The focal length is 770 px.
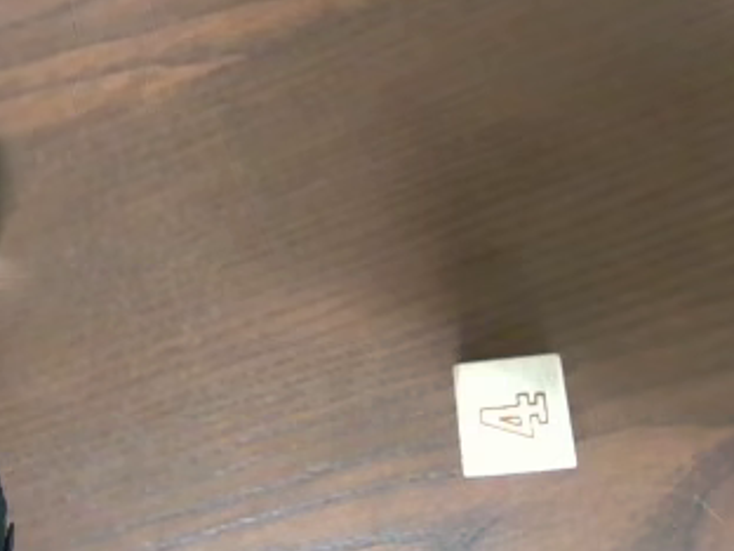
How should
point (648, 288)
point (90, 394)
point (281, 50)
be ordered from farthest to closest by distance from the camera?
point (281, 50) > point (90, 394) > point (648, 288)

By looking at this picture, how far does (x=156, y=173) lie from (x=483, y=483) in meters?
0.156

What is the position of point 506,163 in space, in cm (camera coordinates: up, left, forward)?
(3.8, -4.7, 25.6)

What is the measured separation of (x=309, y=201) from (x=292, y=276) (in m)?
0.027

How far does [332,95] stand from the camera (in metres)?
0.272

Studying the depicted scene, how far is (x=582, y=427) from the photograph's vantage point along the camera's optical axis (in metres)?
0.232

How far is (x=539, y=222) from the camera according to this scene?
0.818 ft

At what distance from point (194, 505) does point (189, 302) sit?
6.6cm

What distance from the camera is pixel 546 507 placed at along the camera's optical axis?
229mm

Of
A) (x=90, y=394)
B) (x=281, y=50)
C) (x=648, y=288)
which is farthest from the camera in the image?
(x=281, y=50)

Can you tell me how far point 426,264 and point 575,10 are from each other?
4.17 inches

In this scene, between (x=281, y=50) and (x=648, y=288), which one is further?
(x=281, y=50)

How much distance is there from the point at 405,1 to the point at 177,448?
0.579 feet

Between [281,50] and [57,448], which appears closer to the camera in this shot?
[57,448]

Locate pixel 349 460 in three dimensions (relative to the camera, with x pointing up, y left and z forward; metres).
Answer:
(-0.057, 0.005, 0.241)

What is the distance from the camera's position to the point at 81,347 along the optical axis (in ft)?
0.868

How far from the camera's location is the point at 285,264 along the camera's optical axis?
26.0 centimetres

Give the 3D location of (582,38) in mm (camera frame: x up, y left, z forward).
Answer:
(83, -75, 262)

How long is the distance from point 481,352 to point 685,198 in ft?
0.270

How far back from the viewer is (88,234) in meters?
0.275

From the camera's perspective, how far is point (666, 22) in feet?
0.850

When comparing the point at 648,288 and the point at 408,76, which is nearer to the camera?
the point at 648,288

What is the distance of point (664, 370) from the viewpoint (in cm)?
23.2
